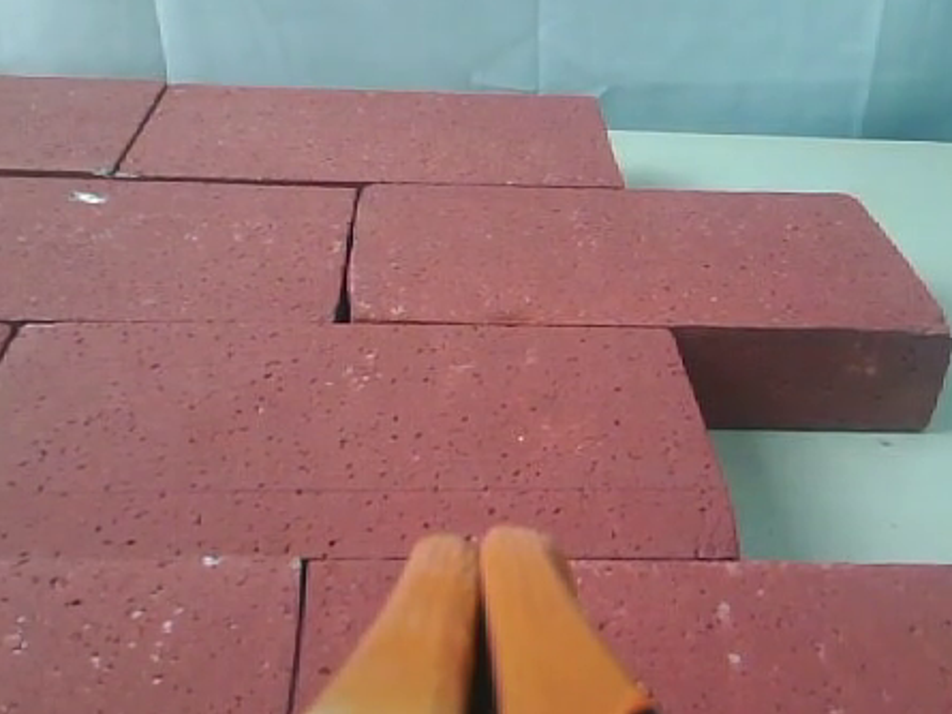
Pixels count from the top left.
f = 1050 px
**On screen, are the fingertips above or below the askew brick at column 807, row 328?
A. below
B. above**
A.

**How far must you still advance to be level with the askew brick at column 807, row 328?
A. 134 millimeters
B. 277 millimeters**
B.

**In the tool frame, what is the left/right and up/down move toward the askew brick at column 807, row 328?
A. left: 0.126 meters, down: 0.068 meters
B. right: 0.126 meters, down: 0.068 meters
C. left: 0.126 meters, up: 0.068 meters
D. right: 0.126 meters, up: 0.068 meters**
B.

